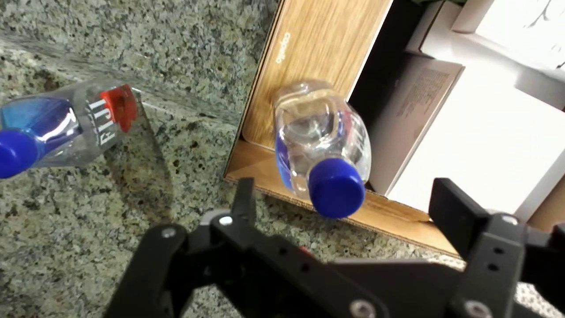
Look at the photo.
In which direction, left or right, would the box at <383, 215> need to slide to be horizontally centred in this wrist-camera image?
Left
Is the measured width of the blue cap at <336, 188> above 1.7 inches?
No
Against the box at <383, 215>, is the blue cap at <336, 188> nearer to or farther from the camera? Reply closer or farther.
Closer
